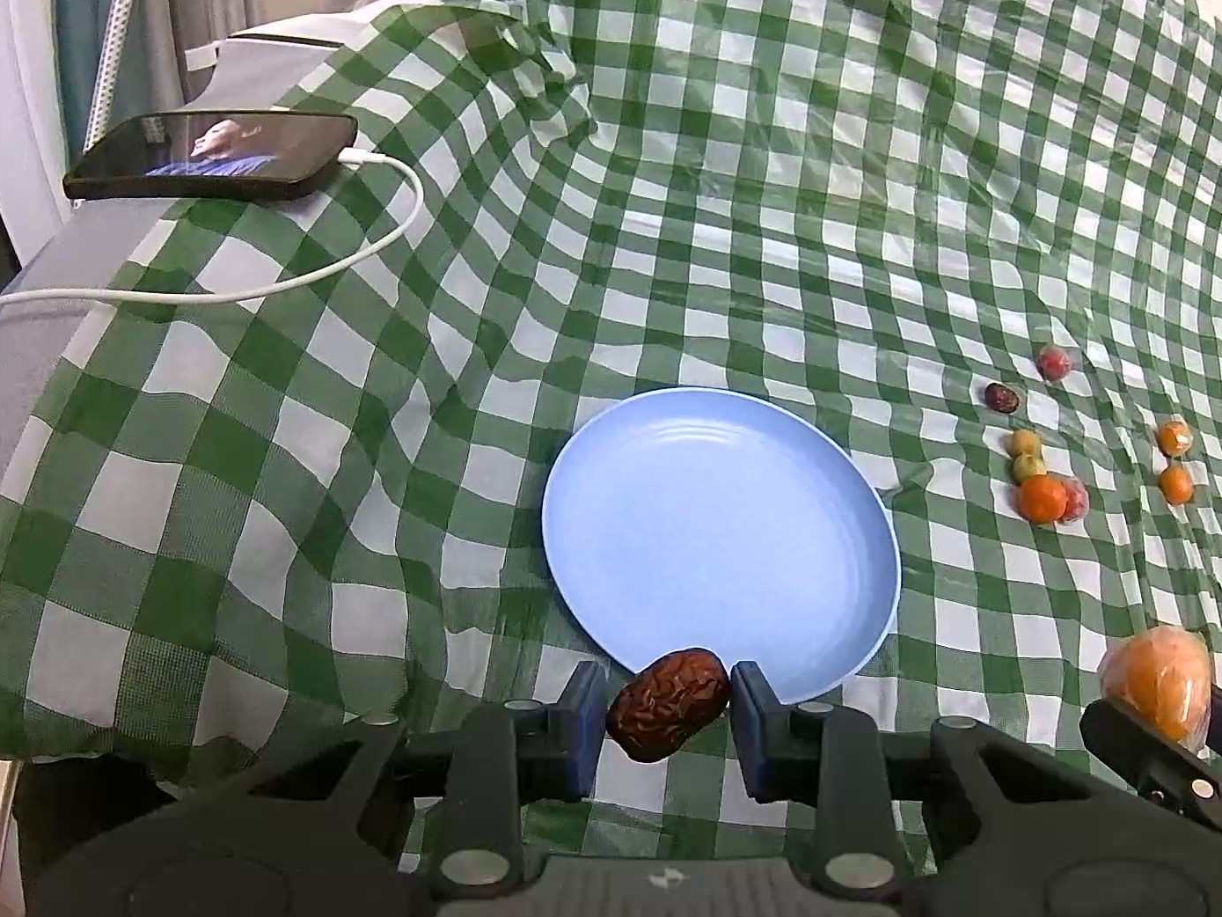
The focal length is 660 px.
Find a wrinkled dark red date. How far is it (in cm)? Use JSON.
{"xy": [668, 703], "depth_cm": 14.0}
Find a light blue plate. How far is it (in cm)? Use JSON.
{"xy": [718, 539], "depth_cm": 36.7}
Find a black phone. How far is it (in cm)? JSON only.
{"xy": [210, 156], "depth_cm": 22.3}
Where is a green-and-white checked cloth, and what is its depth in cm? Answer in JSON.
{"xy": [779, 195], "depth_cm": 57.2}
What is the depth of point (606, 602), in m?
0.33
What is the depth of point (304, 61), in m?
0.29
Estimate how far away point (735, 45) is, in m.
0.50
